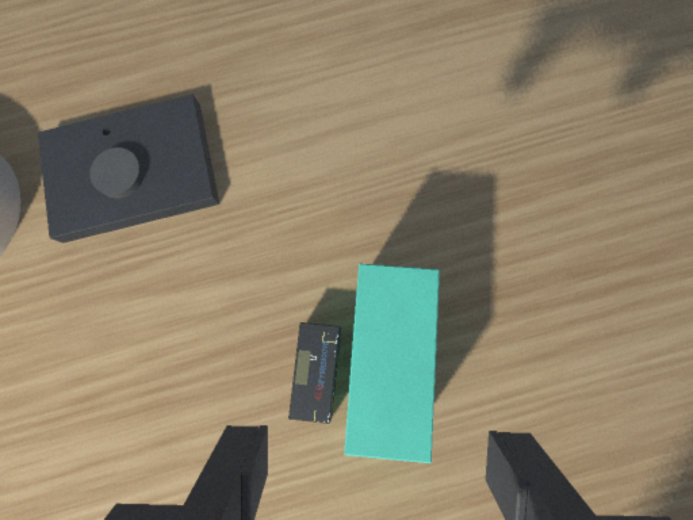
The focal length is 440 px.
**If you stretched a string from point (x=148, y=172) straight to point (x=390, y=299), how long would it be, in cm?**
22.2

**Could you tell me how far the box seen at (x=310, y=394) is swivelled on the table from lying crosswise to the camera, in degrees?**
84

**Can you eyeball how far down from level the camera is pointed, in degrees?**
79

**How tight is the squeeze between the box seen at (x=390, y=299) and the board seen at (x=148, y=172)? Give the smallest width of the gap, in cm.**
12.9

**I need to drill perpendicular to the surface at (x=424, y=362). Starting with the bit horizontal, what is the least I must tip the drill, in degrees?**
90

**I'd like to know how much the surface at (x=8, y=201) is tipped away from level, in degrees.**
83

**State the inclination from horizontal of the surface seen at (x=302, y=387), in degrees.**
0

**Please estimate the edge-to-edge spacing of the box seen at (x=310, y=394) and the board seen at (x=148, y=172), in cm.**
11.9

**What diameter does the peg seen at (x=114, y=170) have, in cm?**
3.8

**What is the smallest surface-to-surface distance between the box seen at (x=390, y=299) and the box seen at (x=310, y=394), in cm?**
1.1

